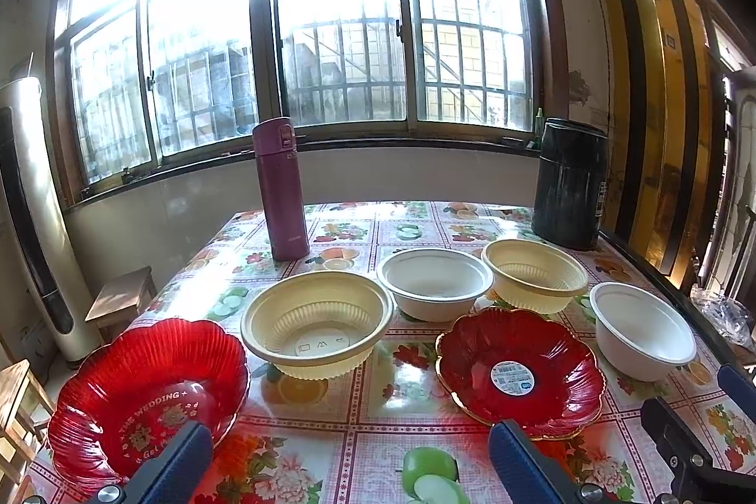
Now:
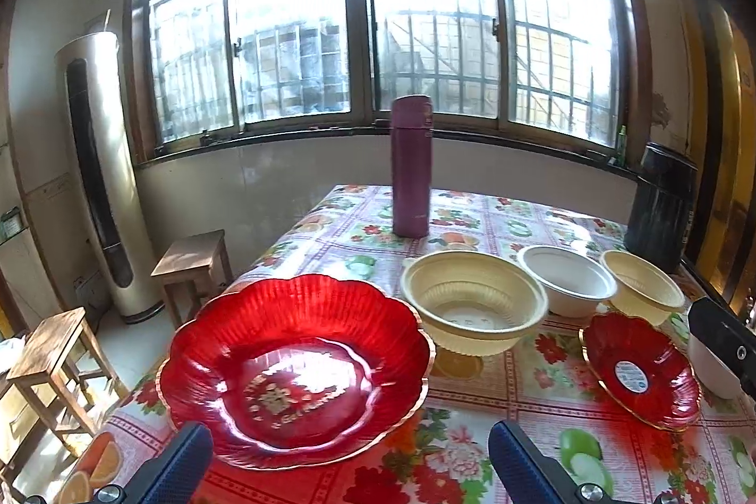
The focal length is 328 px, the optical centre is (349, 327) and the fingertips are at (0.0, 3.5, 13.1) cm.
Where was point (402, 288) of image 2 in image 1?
[242, 321]
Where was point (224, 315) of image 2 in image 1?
[100, 365]
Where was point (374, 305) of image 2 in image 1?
[218, 342]
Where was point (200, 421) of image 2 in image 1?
[77, 461]
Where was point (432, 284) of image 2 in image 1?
[288, 309]
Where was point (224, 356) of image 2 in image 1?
[103, 402]
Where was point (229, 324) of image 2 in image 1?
[105, 372]
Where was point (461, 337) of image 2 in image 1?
[287, 366]
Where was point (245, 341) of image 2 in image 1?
[120, 386]
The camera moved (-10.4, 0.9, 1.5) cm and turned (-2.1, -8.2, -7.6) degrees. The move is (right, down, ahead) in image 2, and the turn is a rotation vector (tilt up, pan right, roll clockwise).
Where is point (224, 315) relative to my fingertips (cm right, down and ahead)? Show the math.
In image 1: (100, 365)
Lens distortion: too large to triangulate
Depth ~ 27.7 cm
Right of the camera ~ -11.1 cm
Down from the camera ~ -1.0 cm
Offset = (right, down, depth) - fingertips = (-11.1, -1.0, 27.7) - (0.0, 3.5, 13.1) = (-11.1, -4.5, 14.6) cm
Between the fingers? no
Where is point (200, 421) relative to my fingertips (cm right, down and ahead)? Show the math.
In image 1: (77, 461)
Lens distortion: too large to triangulate
Depth ~ 20.8 cm
Right of the camera ~ -10.5 cm
Down from the camera ~ 6.7 cm
Offset = (right, down, depth) - fingertips = (-10.5, 6.7, 20.8) - (0.0, 3.5, 13.1) = (-10.5, 3.2, 7.7) cm
Between the fingers? no
